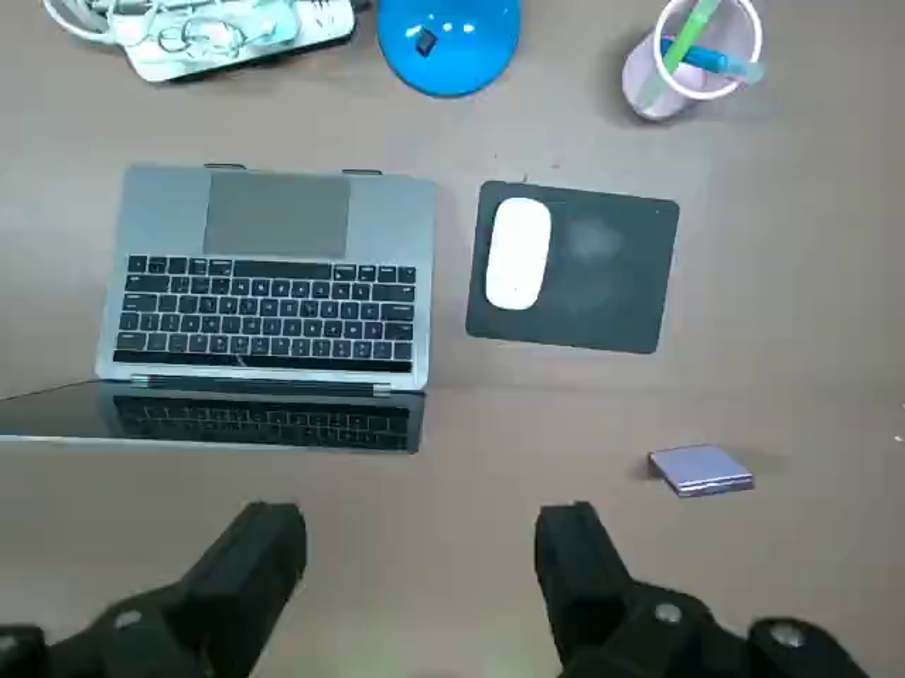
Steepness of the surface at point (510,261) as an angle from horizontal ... 4 degrees
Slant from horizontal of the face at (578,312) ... 0 degrees
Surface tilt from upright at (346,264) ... 69 degrees
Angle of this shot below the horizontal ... 81 degrees
